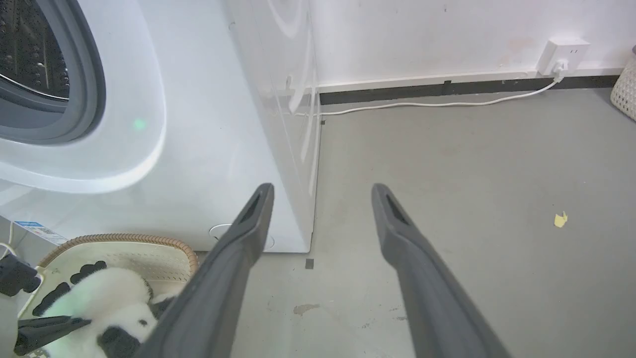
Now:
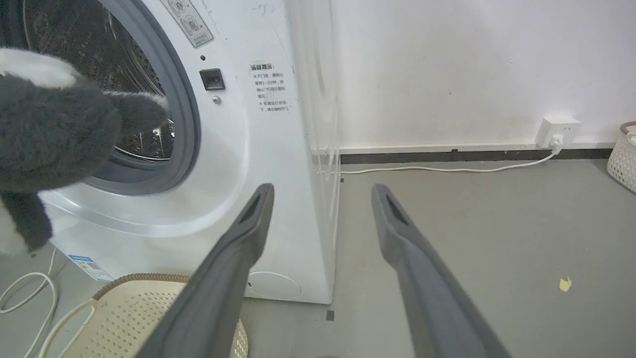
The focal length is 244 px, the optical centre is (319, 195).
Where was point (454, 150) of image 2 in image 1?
[447, 82]
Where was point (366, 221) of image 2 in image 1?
[349, 165]
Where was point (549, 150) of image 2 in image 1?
[551, 78]
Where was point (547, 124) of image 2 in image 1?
[552, 47]
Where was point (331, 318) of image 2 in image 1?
[310, 266]
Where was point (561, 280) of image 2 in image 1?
[557, 216]
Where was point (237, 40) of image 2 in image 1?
out of view
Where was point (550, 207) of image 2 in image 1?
[548, 141]
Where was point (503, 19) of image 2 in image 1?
out of view
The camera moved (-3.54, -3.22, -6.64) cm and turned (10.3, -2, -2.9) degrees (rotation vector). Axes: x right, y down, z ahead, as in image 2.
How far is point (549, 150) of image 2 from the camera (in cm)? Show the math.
In image 1: (551, 78)
Lens distortion: too large to triangulate
Depth by eye: about 81.2 cm
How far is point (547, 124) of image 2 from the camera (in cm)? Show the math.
In image 1: (552, 47)
Lens distortion: too large to triangulate
Depth by eye: about 73.7 cm
